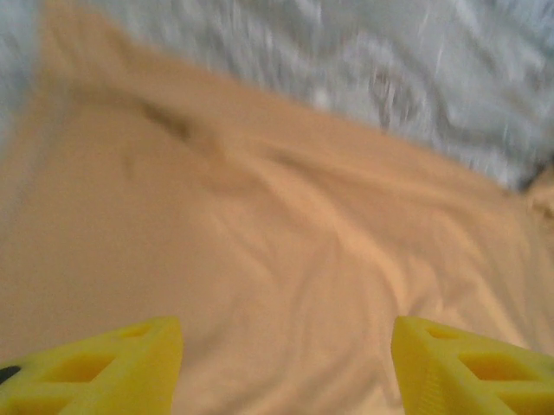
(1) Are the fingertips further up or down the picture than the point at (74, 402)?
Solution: up
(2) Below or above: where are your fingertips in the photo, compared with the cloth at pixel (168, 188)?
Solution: below
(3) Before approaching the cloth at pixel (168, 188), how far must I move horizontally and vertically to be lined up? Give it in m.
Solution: 0.064 metres to the left / 0.002 metres up
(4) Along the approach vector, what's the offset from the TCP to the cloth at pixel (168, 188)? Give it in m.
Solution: 0.103 metres
